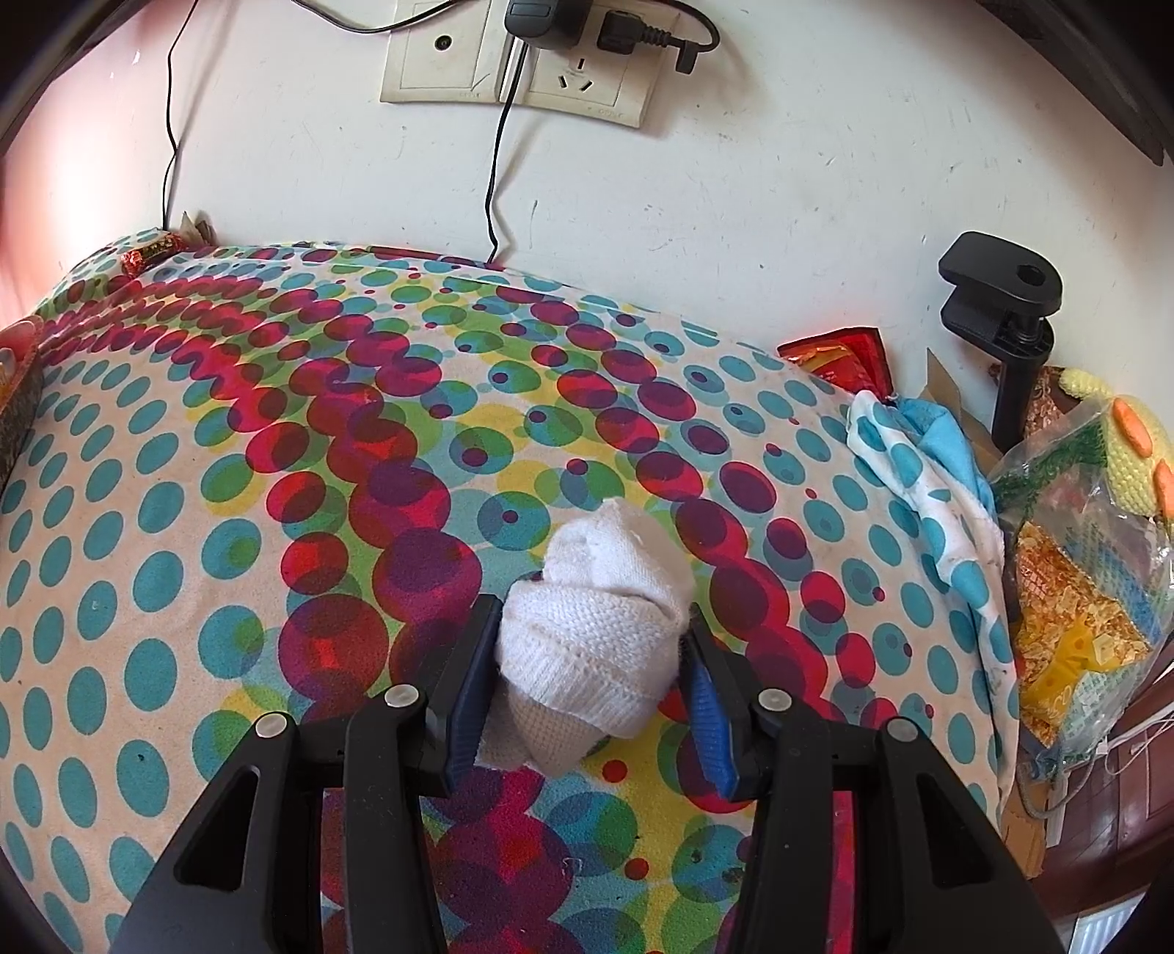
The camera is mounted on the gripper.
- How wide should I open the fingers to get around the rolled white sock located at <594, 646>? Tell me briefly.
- 3.8 cm
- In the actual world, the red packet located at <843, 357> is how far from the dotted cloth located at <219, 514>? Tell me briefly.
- Approximately 34.3 cm.
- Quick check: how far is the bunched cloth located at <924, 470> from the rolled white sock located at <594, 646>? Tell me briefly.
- Somewhere around 20.1 cm.
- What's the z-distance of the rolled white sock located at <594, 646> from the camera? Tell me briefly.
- Looks like 8.2 cm.
